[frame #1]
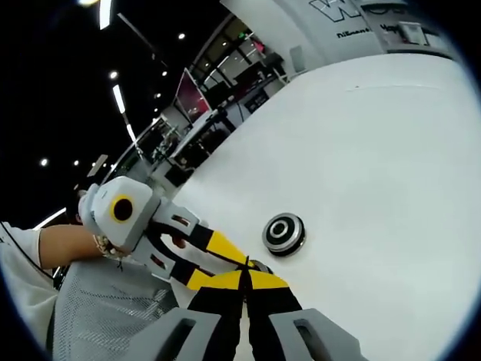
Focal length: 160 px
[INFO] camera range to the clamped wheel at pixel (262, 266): 14 cm
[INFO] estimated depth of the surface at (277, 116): 47 cm
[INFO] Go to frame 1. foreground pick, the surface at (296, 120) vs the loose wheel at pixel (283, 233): The loose wheel at pixel (283, 233)
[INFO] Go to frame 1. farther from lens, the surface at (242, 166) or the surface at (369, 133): The surface at (242, 166)
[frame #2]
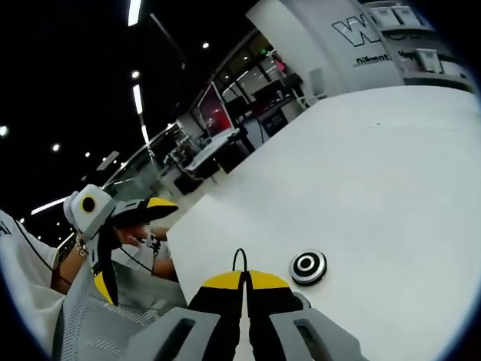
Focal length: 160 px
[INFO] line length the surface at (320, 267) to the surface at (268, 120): 214 cm
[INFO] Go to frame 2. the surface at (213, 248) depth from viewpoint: 30 cm
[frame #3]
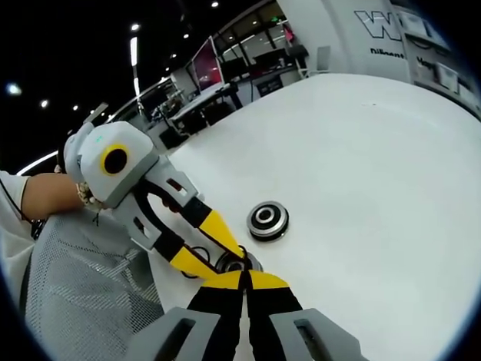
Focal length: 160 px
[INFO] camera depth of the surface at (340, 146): 22 cm
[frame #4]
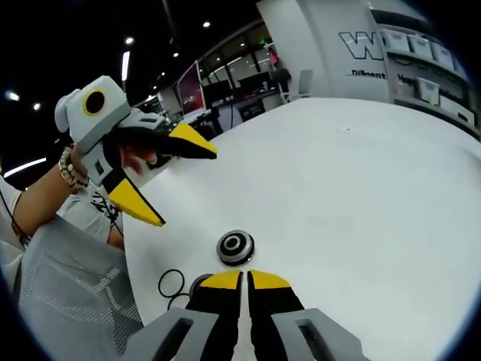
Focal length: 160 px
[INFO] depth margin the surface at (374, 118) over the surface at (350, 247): 26 cm
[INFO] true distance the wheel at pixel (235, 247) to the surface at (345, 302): 13 cm
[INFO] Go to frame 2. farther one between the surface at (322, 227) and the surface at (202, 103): The surface at (202, 103)
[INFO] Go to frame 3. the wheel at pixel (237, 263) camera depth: 13 cm
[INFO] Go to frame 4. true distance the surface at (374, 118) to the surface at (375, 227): 49 cm
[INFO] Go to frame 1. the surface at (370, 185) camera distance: 13 cm
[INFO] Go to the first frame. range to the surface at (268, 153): 32 cm
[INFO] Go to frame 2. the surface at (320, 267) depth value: 14 cm
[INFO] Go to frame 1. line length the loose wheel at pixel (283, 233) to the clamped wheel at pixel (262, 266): 4 cm
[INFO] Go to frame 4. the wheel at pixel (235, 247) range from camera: 16 cm
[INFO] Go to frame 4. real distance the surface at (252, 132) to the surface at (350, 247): 50 cm
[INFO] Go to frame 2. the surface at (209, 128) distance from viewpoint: 89 cm
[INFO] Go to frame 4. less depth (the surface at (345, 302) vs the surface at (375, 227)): The surface at (345, 302)
